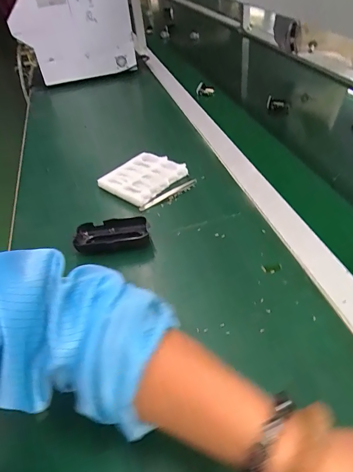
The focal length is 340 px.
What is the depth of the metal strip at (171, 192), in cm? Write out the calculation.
Edge pixels: (139, 209), (196, 181)
True size ≈ 11.2 cm
Size in pixels = √((196 - 139)² + (209 - 181)²) = 64 px
Depth = focal length × true size / size in pixels = 340 × 11.2 / 64 = 59.5 cm
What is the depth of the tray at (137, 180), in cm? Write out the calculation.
Edge pixels: (97, 181), (188, 174)
True size ≈ 16.8 cm
Size in pixels = √((188 - 97)² + (181 - 174)²) = 91 px
Depth = focal length × true size / size in pixels = 340 × 16.8 / 91 = 62.8 cm
